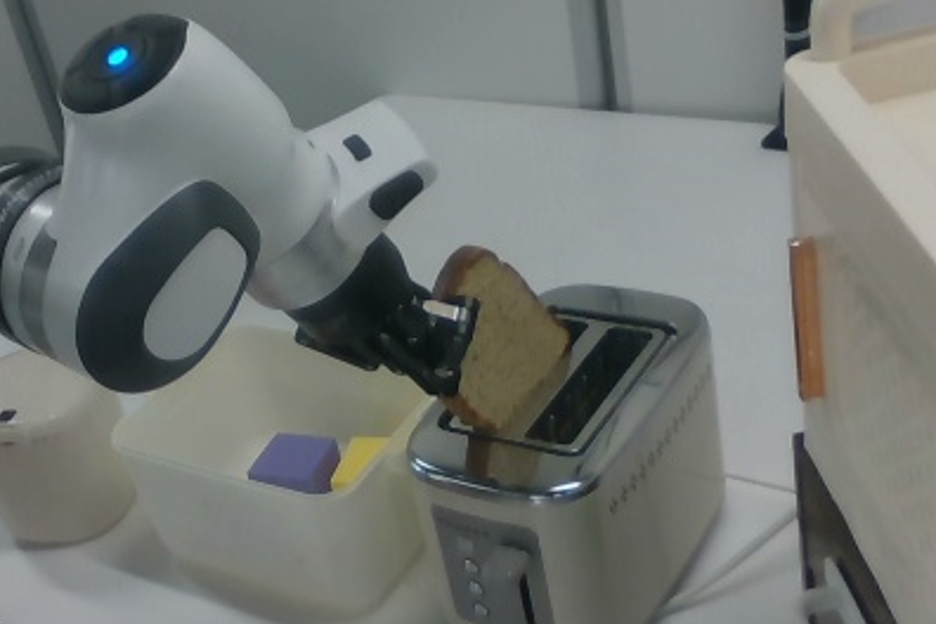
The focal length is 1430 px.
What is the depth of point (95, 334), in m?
0.685
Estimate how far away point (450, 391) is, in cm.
94.6
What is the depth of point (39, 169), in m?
0.756
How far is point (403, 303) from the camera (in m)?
0.843
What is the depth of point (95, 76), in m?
0.688
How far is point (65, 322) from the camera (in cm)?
68.9
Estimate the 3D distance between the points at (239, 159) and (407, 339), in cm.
21.5
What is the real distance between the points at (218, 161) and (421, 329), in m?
0.214
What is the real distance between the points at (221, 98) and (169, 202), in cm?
5.6
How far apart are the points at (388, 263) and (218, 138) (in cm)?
16.8
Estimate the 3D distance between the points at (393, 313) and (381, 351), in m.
0.068
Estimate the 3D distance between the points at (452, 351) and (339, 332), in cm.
8.3
